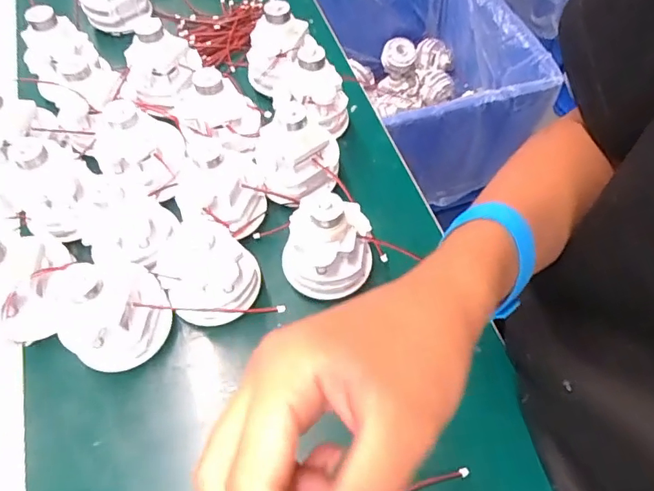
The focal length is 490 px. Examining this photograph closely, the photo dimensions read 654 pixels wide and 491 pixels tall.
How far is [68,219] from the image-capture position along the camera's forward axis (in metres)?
0.386

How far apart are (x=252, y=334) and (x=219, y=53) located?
0.328 meters

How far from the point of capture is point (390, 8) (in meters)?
1.050

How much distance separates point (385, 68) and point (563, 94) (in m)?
0.424

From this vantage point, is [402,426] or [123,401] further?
[123,401]

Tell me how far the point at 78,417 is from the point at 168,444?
0.215 ft

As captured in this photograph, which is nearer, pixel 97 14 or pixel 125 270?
pixel 125 270

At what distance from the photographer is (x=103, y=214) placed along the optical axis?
1.261 feet

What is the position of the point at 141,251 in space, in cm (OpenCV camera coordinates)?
(-13.9, 0.5, 36.6)

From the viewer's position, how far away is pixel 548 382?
0.299 metres

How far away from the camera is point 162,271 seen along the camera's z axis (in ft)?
1.205

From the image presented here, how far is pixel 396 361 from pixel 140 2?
539 millimetres

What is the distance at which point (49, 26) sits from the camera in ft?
1.462

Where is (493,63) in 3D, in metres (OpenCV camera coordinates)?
(0.310, -0.339, 0.908)

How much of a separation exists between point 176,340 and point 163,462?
82mm

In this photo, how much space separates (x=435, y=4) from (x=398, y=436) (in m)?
1.095

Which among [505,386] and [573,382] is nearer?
[573,382]

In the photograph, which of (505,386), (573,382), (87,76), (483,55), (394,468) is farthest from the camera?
(483,55)

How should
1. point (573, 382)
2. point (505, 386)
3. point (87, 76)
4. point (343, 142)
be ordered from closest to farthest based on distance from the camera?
point (573, 382) < point (505, 386) < point (87, 76) < point (343, 142)

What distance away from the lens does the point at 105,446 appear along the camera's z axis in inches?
12.98

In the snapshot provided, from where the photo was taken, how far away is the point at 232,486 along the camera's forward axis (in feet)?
0.503

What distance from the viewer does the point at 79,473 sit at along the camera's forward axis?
0.319 meters

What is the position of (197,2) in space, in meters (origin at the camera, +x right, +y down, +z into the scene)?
(-0.163, -0.305, 0.613)
